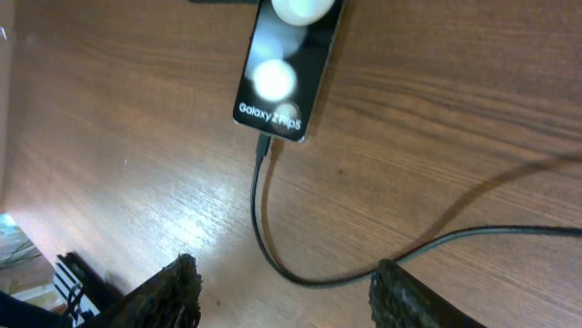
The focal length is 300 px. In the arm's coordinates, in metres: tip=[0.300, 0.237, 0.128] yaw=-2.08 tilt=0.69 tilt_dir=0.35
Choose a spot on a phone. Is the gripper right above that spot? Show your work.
Phone: pixel (297, 23)
Going straight down, the gripper lands at: (390, 211)
Offset right in the image ≈ -0.073 m
Offset up in the image ≈ 0.151 m
Image right, in the arm's axes = (cos(yaw), sin(yaw)) = (cos(-2.08), sin(-2.08)) = (-0.487, -0.873)
Image up, in the arm's axes = (-sin(yaw), cos(yaw)) = (0.873, -0.487)
Move = offset right · image right + offset up · image up = -0.073 · (-0.487, -0.873) + 0.151 · (0.873, -0.487) = (0.167, -0.010) m
Goal = tip + move = (0.300, 0.237) + (0.167, -0.010) = (0.467, 0.227) m
Distance to move = √(0.167² + (-0.010)²) = 0.167 m
Lined up (within 0.02 m)? 0.167 ≥ 0.02, so no
